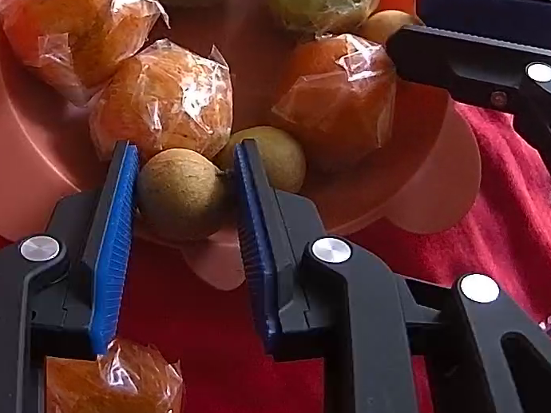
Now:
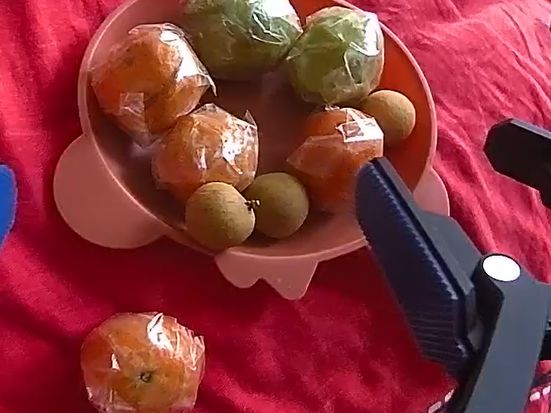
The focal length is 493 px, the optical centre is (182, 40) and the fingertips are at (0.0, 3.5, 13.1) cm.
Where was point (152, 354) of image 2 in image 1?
[108, 399]
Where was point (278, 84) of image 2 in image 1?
[250, 9]
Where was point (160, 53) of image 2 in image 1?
out of view
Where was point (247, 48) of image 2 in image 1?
out of view
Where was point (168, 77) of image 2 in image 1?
[101, 7]
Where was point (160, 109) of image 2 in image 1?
[94, 52]
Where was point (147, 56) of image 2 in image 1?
out of view
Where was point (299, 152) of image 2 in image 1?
[288, 97]
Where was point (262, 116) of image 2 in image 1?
[232, 52]
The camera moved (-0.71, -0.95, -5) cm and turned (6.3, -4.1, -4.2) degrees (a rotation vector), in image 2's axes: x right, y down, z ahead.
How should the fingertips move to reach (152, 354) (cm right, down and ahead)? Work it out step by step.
In image 1: (108, 399)
Lens distortion: too large to triangulate
Depth ≈ 12.8 cm
Right of the camera ≈ -0.9 cm
Down from the camera ≈ 9.6 cm
Offset = (right, down, depth) - fingertips = (-0.9, 9.6, 12.8) - (0.0, 3.5, 13.1) = (-0.9, 6.1, -0.3) cm
Between the fingers? no
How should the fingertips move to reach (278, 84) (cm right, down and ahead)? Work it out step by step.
In image 1: (250, 9)
Lens distortion: small
With the camera's turn undone = (250, 9) rotated by (-6.3, 4.1, 4.2) degrees = (286, 70)
Disparity in y = 70 - 84 = -14 px
Pixels from centre = 70 - 40 = 30 px
Depth = (focal length * move down - pixels from centre * move ahead) / disparity = (493 * (-0.95) - 30 * (-5)) / (-14) = (-468.35 - (-150)) / (-14) = -318.35 / (-14) = 22.7 cm
Right of the camera = (x - centre x) * depth / focal length = (278 - 182) * 22.7 / 493 = 4.4 cm
Down from the camera = (y - centre y) * depth / focal length = (84 - 40) * 22.7 / 493 = 2.0 cm
Offset = (right, down, depth) - fingertips = (4.4, 2.0, 22.7) - (0.0, 3.5, 13.1) = (4.4, -1.5, 9.6) cm
Between the fingers? no
